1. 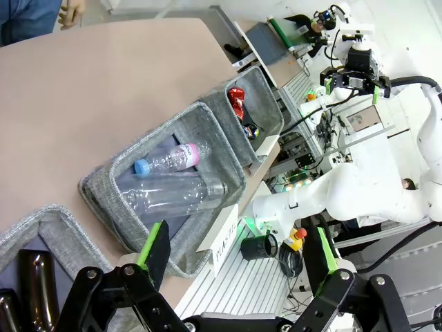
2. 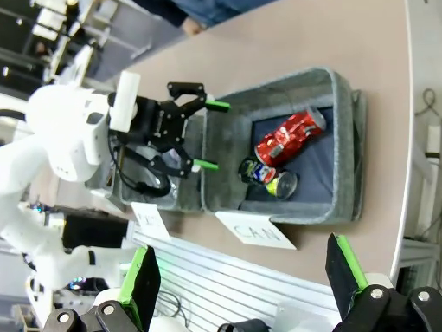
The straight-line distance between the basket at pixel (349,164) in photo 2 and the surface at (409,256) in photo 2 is 391 millimeters.
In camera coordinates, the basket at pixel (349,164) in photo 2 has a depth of 419 millimeters.
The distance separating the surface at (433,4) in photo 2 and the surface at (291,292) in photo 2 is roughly 1423 millimeters.
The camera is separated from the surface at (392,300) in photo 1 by 69 millimeters.
